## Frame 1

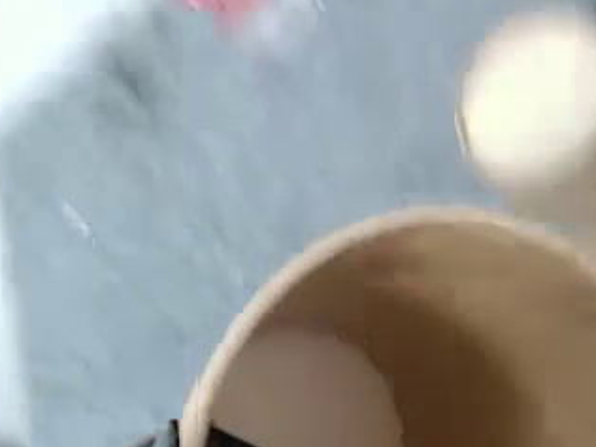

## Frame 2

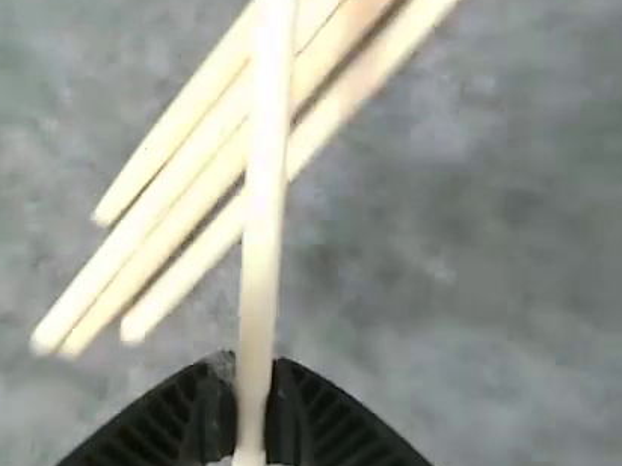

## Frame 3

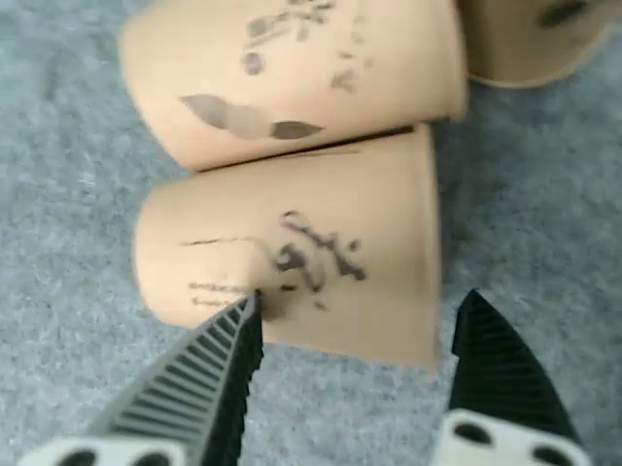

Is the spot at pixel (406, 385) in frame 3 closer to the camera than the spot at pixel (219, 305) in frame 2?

No.

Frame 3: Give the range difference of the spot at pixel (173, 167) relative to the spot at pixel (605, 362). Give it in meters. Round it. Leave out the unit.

0.03

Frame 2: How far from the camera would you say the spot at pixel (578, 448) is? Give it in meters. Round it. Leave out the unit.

0.18

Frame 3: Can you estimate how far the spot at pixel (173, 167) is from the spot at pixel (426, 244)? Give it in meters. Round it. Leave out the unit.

0.12

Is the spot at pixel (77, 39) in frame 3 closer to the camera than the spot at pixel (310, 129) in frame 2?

No.

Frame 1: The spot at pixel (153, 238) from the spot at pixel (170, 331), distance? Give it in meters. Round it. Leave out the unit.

0.06

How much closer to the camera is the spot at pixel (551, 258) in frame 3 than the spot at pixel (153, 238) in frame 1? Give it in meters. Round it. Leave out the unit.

0.37

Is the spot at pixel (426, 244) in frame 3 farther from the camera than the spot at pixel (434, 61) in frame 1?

No.

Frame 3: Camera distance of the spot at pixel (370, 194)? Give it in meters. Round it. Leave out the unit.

0.13

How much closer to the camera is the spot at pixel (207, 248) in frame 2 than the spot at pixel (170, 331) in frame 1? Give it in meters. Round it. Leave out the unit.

0.35

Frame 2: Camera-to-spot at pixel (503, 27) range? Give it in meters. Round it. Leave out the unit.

0.14

